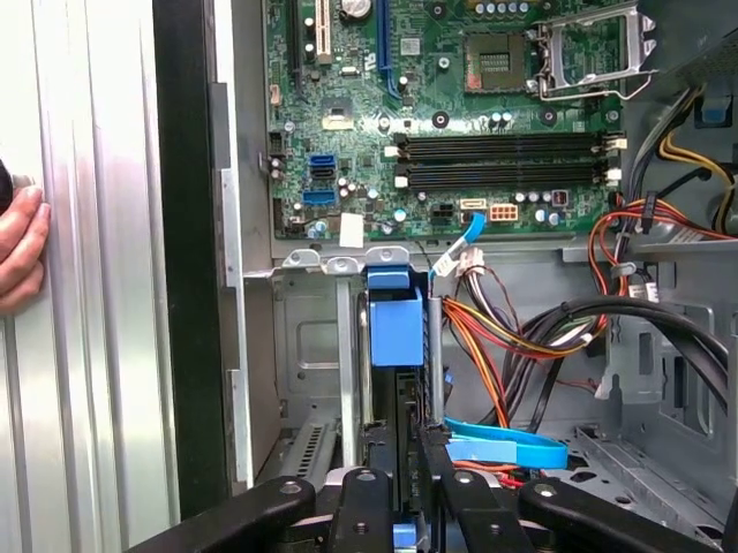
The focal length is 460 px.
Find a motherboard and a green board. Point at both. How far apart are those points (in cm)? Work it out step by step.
Motherboard: pixel (413, 123), depth: about 32.0 cm
Green board: pixel (431, 46), depth: about 31.8 cm
Gap in the image plane: about 5.6 cm
Depth gap = 32.0 - 31.8 = 0.2 cm
Total distance = sqrt(gap in the image plane^2 + depth gap^2) = sqrt(5.6^2 + 0.2^2) = 5.6 cm
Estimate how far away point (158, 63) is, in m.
0.165
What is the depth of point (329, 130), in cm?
32.1
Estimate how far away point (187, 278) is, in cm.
16.9
